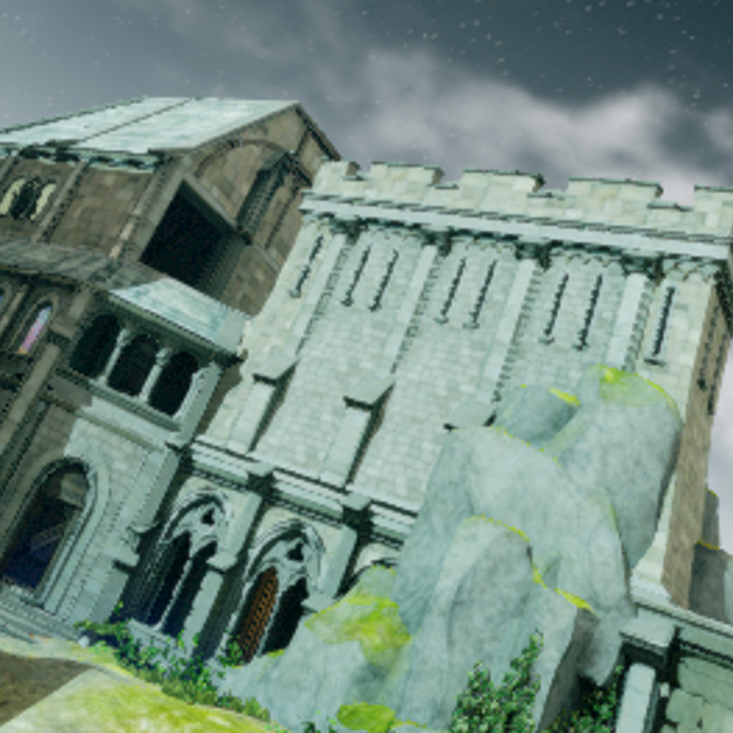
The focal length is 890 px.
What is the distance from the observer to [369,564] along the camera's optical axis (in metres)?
24.1

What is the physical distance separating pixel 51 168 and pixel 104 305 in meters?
8.95

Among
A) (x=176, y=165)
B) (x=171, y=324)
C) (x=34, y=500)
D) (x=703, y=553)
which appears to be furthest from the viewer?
(x=176, y=165)

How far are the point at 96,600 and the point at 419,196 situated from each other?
1508cm

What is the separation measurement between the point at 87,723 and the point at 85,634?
31.9 ft

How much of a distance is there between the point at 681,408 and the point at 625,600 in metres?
4.97

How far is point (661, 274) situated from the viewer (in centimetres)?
2409

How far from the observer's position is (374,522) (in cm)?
2420

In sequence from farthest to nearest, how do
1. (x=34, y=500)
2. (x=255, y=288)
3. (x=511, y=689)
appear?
(x=255, y=288) > (x=34, y=500) > (x=511, y=689)

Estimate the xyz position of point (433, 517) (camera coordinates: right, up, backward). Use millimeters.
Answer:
(1556, -3294, -22458)

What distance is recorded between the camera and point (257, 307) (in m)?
35.6

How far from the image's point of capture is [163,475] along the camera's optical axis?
2726 centimetres

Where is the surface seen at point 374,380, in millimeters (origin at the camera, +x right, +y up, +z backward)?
(218, -158, -26205)

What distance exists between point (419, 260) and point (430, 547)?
9.05 m

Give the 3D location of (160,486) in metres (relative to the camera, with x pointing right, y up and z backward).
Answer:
(-6.07, -3.22, -27.19)

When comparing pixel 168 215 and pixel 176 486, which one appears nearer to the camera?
pixel 176 486

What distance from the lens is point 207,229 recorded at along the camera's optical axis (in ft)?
154

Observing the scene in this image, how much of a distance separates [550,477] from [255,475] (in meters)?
8.41

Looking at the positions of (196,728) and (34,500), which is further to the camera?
(34,500)

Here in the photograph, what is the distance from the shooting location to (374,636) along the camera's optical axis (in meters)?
21.4

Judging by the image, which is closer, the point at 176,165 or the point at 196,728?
the point at 196,728

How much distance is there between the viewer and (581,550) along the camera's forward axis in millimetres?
20579

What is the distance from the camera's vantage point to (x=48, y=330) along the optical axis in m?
26.6
